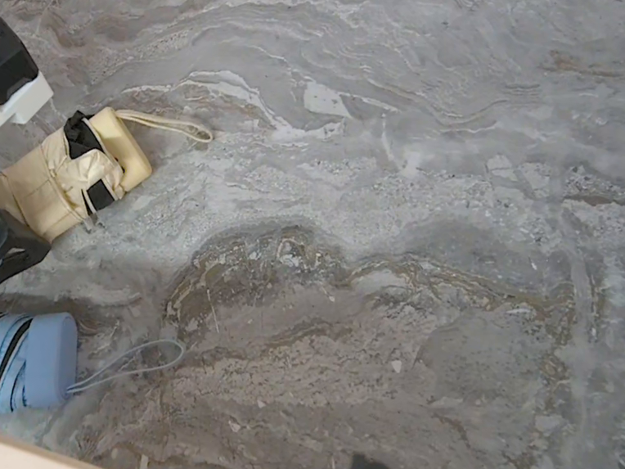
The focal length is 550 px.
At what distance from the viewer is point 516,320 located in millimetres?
331

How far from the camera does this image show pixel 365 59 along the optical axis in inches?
15.36

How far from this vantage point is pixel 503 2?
1.275 ft

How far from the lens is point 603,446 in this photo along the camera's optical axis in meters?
0.311

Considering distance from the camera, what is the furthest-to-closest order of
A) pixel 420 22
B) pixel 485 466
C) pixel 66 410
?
pixel 420 22
pixel 66 410
pixel 485 466

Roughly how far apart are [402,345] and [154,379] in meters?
0.148

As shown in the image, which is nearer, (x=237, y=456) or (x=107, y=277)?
(x=237, y=456)

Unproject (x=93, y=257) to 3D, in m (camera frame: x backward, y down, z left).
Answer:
(-0.370, 0.016, 0.157)

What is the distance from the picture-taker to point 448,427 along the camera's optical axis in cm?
31.9

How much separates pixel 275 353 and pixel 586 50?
249mm

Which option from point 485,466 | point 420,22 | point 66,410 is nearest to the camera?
point 485,466

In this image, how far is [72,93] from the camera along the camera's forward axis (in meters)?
0.418

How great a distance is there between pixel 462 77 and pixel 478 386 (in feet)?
0.570

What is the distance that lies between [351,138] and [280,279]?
9.8 cm

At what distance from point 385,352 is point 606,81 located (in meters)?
0.193

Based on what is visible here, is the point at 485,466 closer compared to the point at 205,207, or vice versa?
the point at 485,466

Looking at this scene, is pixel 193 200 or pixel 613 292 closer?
pixel 613 292

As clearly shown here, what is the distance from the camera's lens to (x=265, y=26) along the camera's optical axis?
0.410 meters

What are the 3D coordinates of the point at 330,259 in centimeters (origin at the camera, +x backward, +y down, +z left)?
(-35.1, 1.3, -0.7)

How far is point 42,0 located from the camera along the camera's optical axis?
45.7 cm

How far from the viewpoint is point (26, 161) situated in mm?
335

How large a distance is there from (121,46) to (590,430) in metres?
0.381

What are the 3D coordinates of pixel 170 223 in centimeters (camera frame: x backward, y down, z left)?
(-37.1, -0.7, 10.0)
